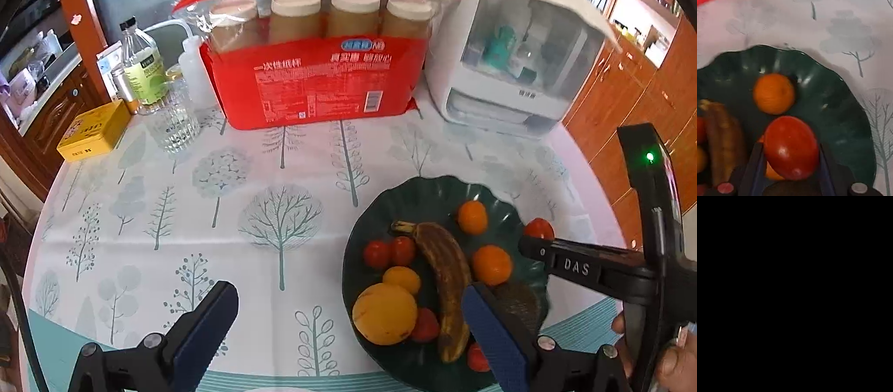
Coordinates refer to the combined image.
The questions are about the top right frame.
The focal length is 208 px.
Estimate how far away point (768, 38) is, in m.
0.259
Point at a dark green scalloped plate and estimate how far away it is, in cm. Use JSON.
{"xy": [835, 95], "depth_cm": 19.8}
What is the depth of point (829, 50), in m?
0.239
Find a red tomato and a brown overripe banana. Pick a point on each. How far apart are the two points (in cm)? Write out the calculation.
Red tomato: pixel (791, 148), depth ≈ 10.3 cm
Brown overripe banana: pixel (724, 143), depth ≈ 17.6 cm
Gap across the image ≈ 6.2 cm
Depth gap = 17.6 - 10.3 = 7.3 cm
Distance = √(gap across the image² + depth gap²) = √(6.2² + 7.3²) = 9.6 cm
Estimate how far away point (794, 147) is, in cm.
10.3
